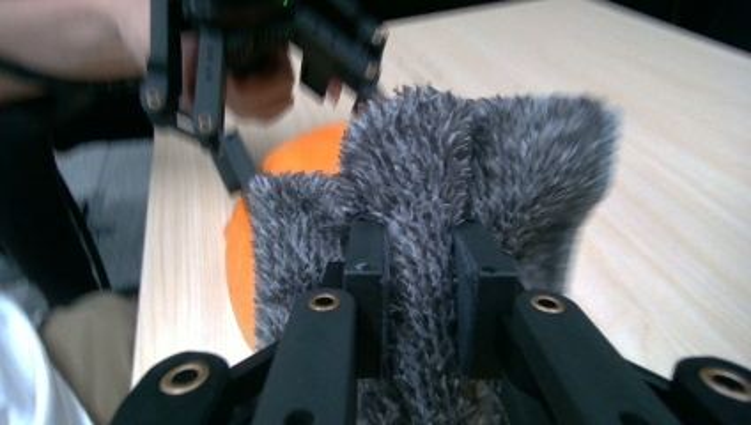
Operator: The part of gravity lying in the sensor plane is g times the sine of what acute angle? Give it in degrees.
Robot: 45 degrees
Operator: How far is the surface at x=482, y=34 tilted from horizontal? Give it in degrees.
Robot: 0 degrees
